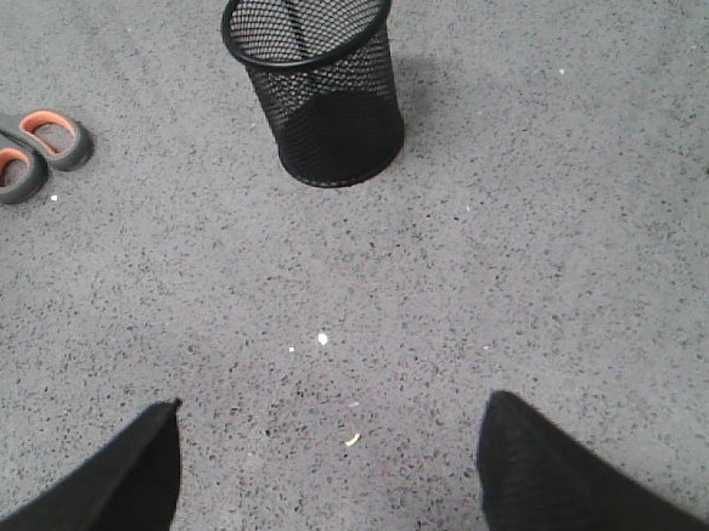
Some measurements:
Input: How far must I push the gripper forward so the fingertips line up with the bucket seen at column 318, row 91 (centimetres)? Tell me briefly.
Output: The bucket seen at column 318, row 91: 21.5 centimetres.
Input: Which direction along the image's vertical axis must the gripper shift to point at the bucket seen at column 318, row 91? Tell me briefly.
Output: Head up to aim at the bucket seen at column 318, row 91.
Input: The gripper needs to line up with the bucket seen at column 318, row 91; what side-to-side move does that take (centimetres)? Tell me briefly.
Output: I'd say 0.5 centimetres left.
